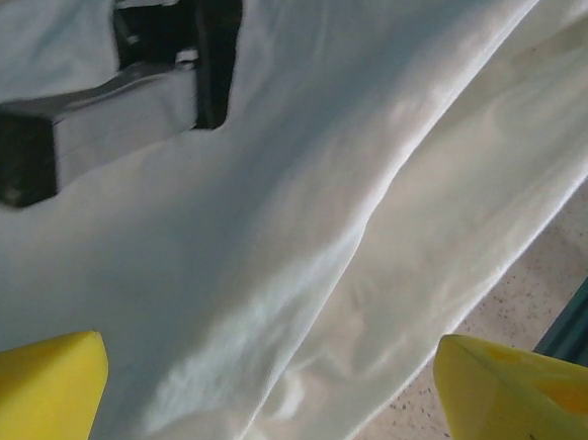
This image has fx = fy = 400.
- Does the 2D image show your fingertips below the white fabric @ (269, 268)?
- yes
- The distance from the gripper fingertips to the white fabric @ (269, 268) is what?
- 4.1 cm
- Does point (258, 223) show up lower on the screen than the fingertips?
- no
